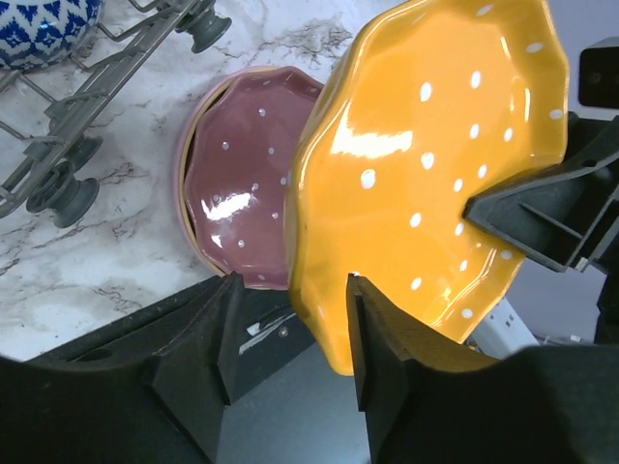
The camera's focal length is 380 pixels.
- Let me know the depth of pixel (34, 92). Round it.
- In camera coordinates, pixel (34, 92) has a depth of 0.23 m.
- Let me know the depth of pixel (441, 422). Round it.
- In camera coordinates, pixel (441, 422) has a depth of 0.05 m.
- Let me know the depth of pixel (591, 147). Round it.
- In camera coordinates, pixel (591, 147) has a depth of 0.22 m.
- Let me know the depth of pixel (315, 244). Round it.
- In camera coordinates, pixel (315, 244) has a depth of 0.16 m.
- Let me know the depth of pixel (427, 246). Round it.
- In camera coordinates, pixel (427, 246) has a depth of 0.21 m.
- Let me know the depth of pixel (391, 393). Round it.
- In camera coordinates, pixel (391, 393) has a depth of 0.07 m.
